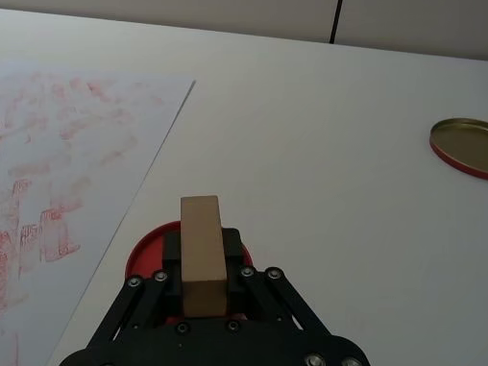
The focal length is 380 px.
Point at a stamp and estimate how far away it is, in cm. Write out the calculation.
Pixel: (203, 253)
Endpoints: (181, 257), (225, 255)
Size in the image = √((225 - 181)² + (257 - 255)²) = 44 px
Actual size ≈ 1.7 cm
Depth = focal length × actual size / size in the image = 380 × 1.7 / 44 = 14.7 cm
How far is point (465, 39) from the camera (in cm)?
37.3
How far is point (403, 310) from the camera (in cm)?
18.3
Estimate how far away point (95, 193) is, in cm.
24.9
